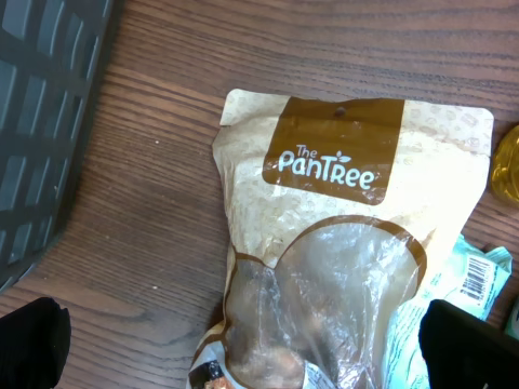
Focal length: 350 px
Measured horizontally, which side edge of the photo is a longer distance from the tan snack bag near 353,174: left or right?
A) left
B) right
A
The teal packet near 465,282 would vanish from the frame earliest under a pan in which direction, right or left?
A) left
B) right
A
